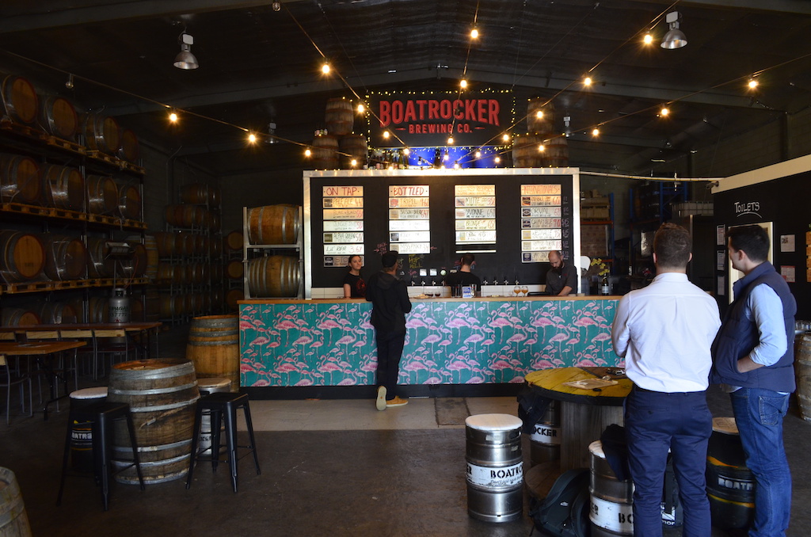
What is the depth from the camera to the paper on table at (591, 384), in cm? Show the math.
Opposite edges: (563, 383), (617, 383)
True size across the line of sight ≈ 32.5 cm
Apparent size = 617 - 563 = 54 px
Focal length ≈ 590 px
Depth = focal length × true size / apparent size = 590 × 32.5 / 54 = 355.1 cm
